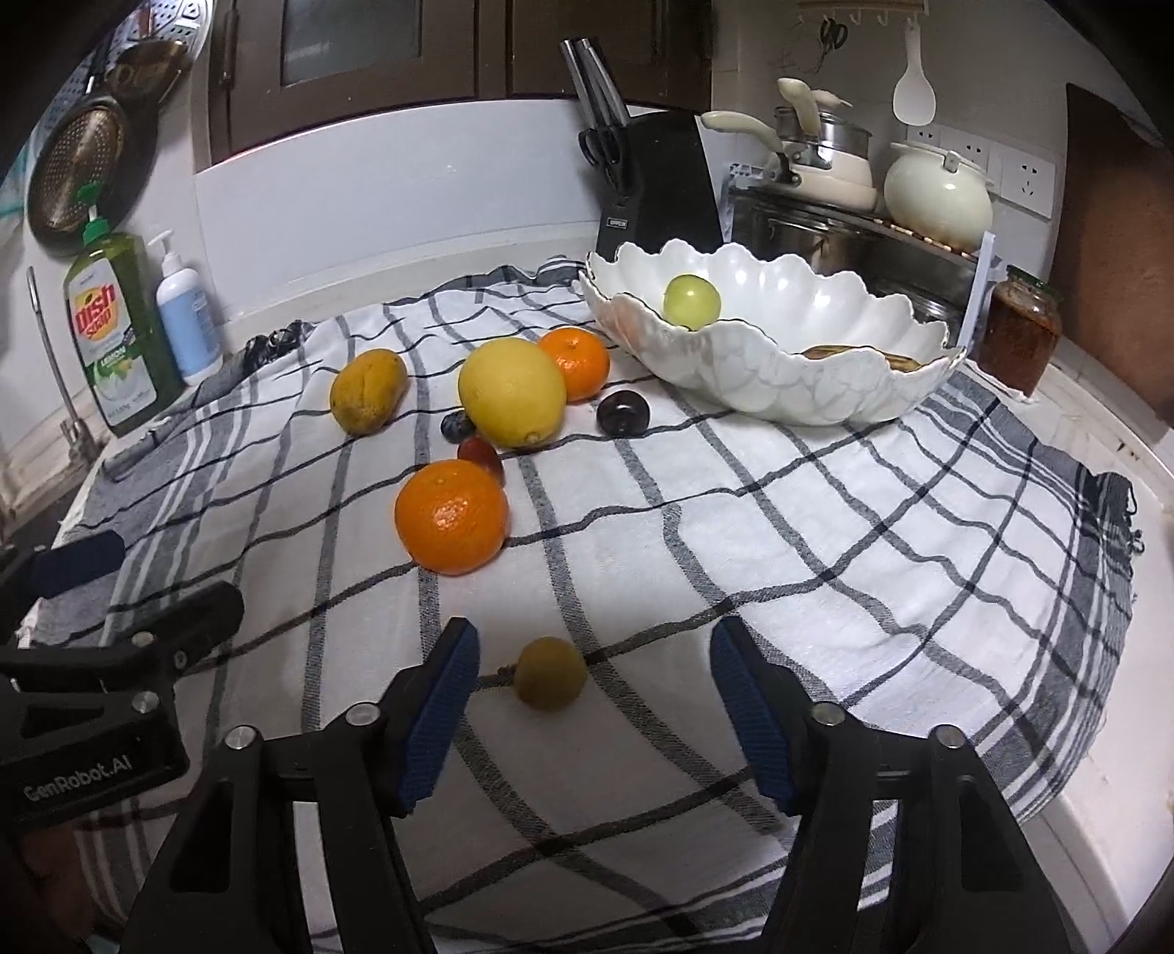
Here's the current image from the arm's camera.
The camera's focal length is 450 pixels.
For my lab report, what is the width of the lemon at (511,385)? About 5.4 cm
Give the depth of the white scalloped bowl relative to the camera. About 37.4 cm
